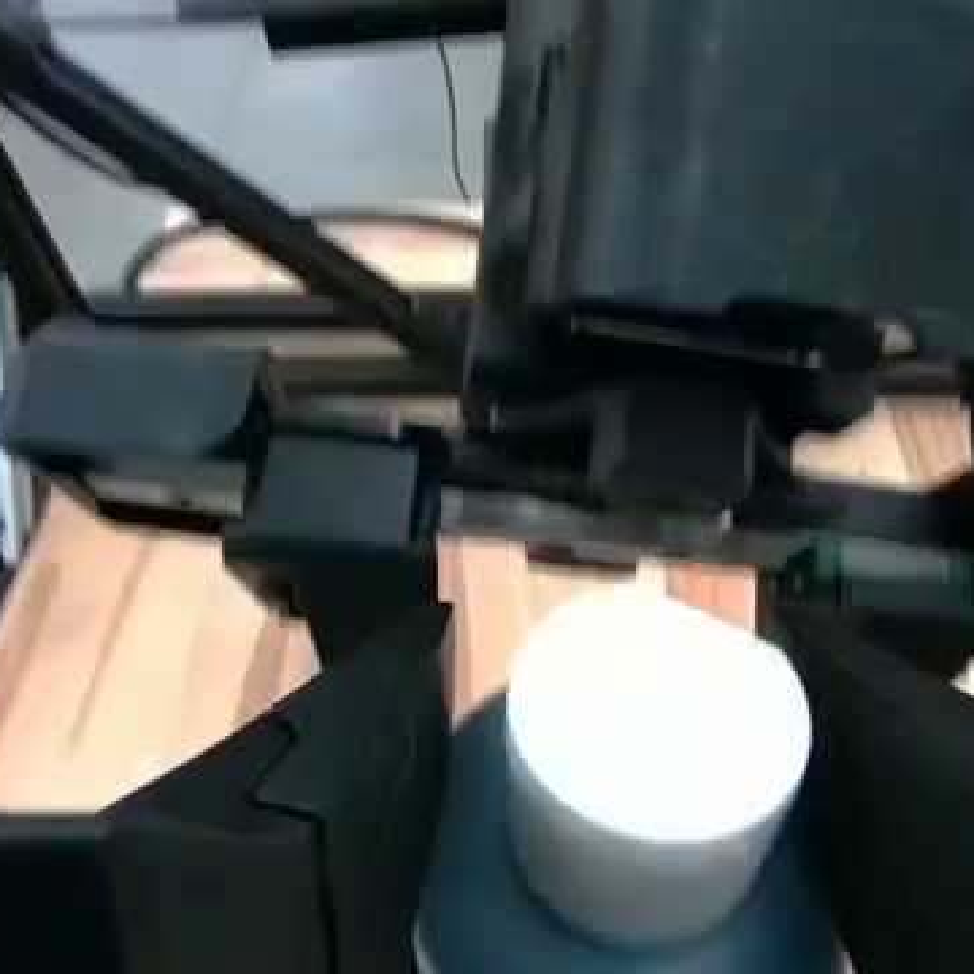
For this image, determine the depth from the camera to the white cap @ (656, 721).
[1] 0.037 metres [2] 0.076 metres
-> [2]
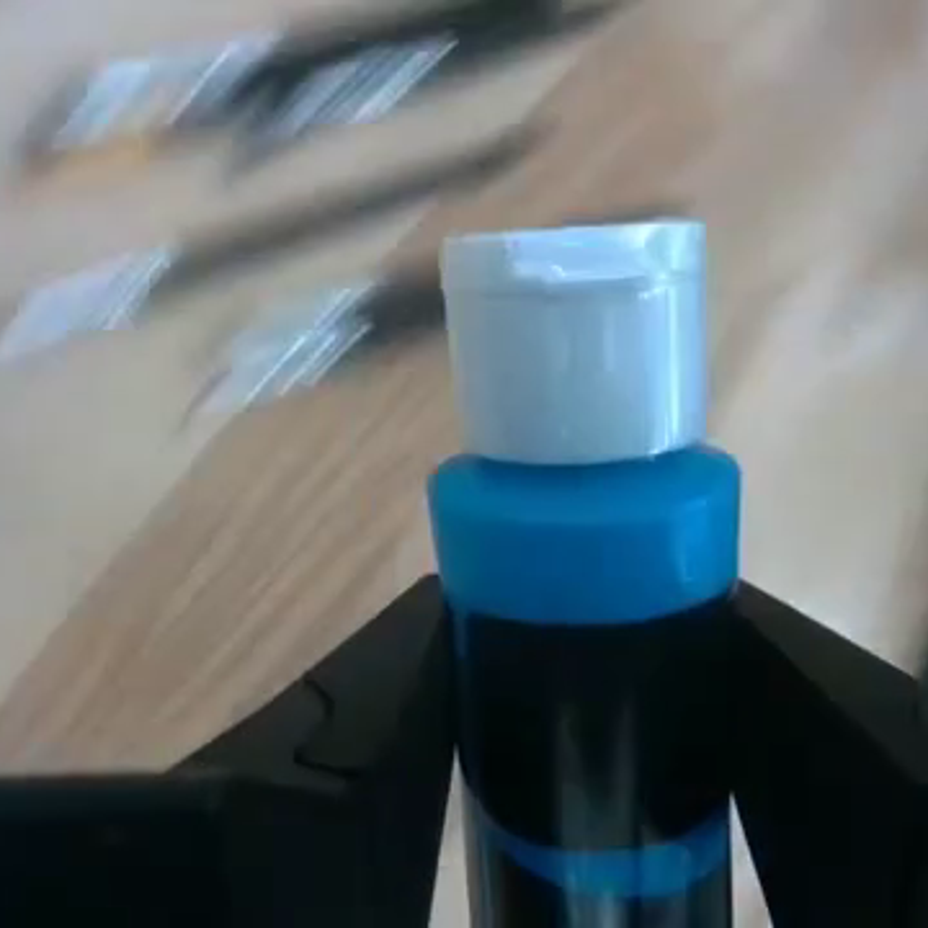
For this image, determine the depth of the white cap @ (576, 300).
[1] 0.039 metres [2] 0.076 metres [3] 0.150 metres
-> [2]
